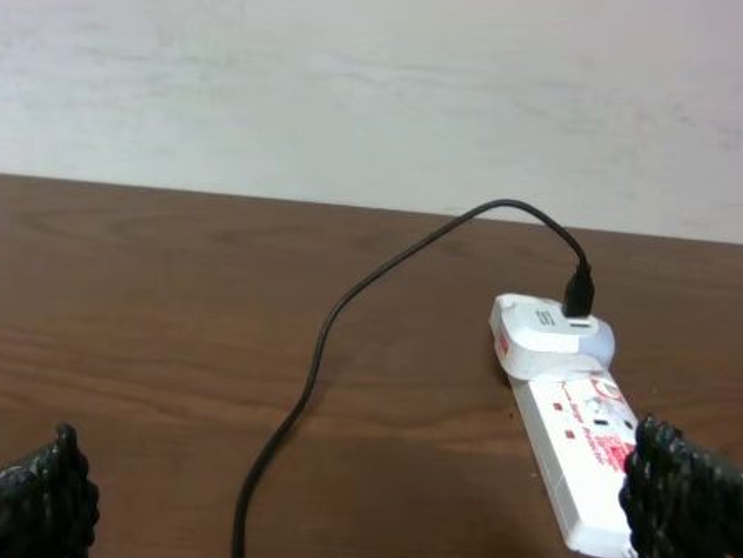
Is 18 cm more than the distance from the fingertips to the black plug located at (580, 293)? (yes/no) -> No
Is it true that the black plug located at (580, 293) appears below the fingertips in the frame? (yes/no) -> No.
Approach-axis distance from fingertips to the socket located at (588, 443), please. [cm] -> Approx. 16.5 cm.
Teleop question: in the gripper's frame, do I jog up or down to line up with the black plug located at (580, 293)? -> It's down in the gripper's frame.
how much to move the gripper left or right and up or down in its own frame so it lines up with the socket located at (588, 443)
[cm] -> Move 13.1 cm to the right and 13.0 cm down.
